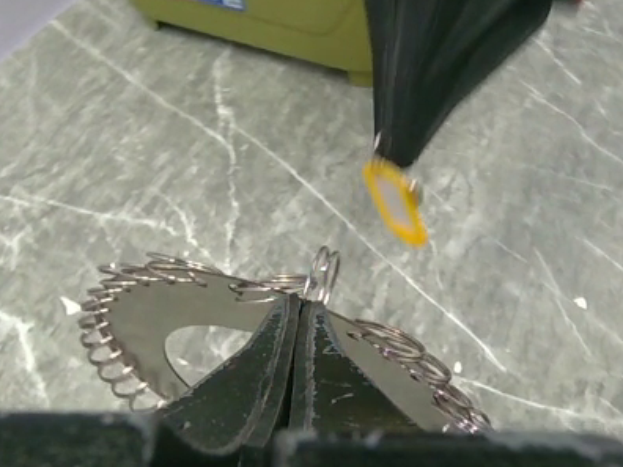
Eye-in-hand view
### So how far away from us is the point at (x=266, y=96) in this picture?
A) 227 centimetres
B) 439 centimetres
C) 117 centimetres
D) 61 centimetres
D

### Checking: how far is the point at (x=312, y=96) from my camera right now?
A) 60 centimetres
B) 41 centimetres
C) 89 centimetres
A

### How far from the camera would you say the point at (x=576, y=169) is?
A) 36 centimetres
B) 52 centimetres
B

